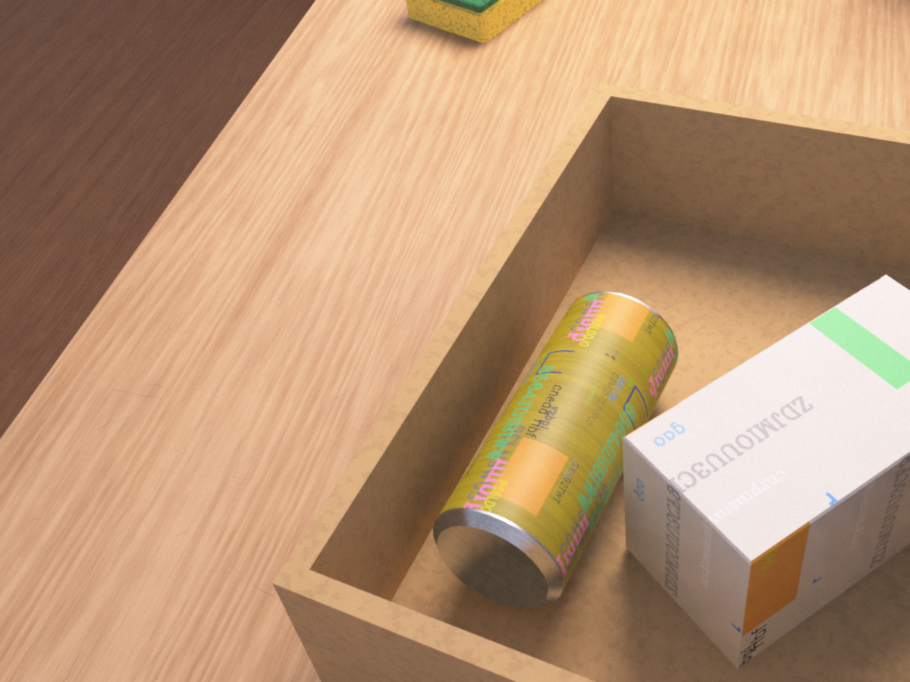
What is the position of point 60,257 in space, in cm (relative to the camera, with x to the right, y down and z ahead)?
(-60.8, -12.9, 163.7)

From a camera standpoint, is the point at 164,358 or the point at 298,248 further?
the point at 298,248

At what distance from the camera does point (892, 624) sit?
39.0 cm

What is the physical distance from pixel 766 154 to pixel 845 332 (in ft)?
0.445

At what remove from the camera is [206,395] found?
0.518 metres

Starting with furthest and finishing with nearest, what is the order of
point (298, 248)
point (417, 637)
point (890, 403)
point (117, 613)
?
point (298, 248) → point (117, 613) → point (890, 403) → point (417, 637)

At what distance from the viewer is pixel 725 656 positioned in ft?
1.280

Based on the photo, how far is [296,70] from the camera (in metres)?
0.712

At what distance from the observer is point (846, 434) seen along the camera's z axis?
0.362m

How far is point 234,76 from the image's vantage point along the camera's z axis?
6.328ft

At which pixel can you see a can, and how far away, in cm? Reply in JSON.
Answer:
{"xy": [556, 452], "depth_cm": 39.2}

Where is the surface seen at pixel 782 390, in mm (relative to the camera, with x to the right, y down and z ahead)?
(117, 18, 378)

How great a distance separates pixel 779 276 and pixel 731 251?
29mm

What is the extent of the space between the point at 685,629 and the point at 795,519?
80 millimetres

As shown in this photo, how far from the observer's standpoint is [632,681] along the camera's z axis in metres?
0.388

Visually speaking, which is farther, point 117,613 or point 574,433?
point 117,613

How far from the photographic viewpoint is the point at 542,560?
372mm

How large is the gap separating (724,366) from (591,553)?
115 millimetres
